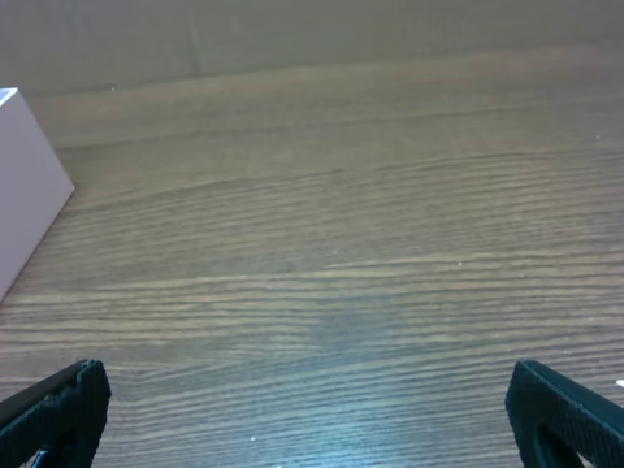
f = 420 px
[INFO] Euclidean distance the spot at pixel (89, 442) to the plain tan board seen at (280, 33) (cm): 56.3
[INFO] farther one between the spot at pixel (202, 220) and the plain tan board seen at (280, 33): plain tan board seen at (280, 33)
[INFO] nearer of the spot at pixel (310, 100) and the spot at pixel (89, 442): spot at pixel (89, 442)
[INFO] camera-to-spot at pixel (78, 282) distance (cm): 31.7
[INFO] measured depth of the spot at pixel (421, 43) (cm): 57.9
